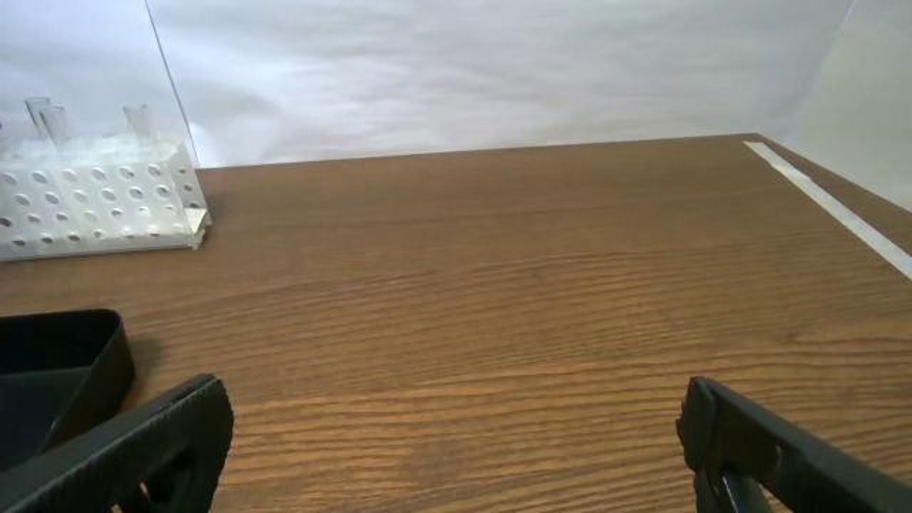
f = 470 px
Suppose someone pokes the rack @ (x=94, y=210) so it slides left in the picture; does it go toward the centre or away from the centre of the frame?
Away from the centre
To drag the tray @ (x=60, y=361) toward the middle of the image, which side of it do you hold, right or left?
Right
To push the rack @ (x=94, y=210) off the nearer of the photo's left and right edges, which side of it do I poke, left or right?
Right
